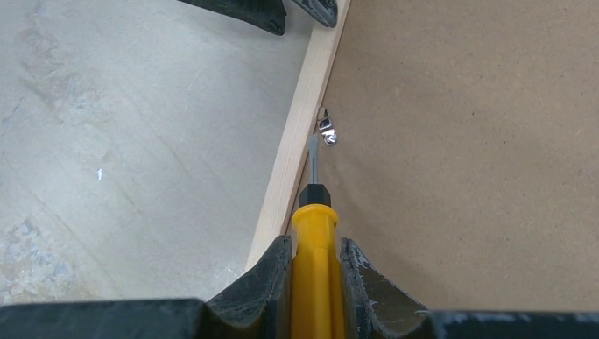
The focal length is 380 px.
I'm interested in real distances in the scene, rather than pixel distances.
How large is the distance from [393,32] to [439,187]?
0.302ft

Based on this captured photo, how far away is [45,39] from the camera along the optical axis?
290 mm

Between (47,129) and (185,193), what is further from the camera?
(47,129)

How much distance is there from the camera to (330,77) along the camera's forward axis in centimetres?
22.4

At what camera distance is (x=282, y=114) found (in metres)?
0.239

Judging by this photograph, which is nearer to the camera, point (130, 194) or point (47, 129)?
point (130, 194)

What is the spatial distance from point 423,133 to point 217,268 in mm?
149

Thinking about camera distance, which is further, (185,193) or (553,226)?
(185,193)

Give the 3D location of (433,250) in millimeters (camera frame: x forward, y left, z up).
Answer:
(199, -72, -43)

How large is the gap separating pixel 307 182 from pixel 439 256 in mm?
83

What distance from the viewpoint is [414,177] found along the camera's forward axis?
0.205 meters

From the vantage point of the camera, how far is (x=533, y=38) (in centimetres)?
19.8

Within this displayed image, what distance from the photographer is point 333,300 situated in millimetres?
119

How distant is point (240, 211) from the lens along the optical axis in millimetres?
240

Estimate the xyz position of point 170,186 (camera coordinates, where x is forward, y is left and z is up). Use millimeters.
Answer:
(254, 84, -11)

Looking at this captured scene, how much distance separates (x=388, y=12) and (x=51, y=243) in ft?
0.889

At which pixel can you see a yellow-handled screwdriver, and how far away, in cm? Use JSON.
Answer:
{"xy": [315, 299], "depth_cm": 11.5}

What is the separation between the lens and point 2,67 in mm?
297
